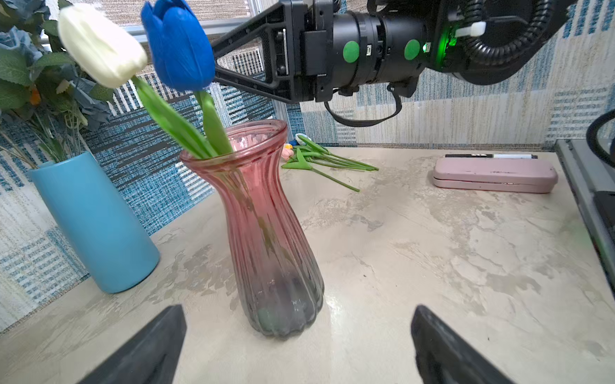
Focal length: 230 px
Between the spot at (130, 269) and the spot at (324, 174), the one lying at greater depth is the spot at (324, 174).
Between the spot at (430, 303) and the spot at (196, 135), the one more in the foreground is the spot at (196, 135).
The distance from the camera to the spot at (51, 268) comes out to 43.1 centimetres.
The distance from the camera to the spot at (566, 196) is 37.9 centimetres.
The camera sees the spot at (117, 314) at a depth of 35.6 centimetres.
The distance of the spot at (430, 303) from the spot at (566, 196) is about 29.5 centimetres.
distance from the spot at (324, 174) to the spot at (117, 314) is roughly 47.5 centimetres
